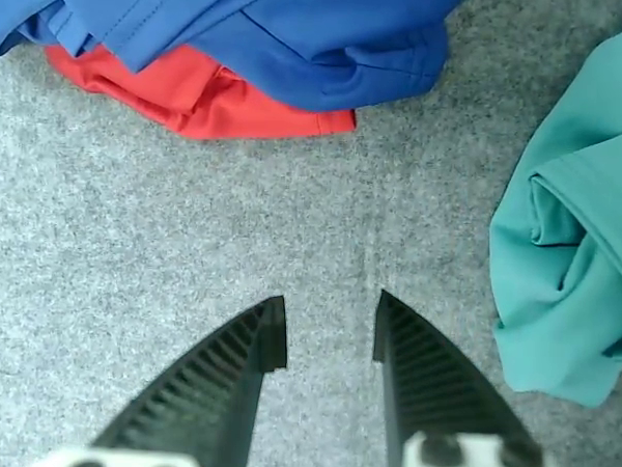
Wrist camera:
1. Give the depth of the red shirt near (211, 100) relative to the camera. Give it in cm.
roughly 22.3 centimeters
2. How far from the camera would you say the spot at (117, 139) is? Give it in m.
roughly 0.245 meters
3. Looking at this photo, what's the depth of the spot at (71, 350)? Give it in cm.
roughly 26.8 centimeters
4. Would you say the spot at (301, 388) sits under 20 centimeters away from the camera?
no
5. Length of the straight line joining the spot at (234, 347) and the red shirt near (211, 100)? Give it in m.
roughly 0.149 meters
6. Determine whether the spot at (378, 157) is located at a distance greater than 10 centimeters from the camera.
yes
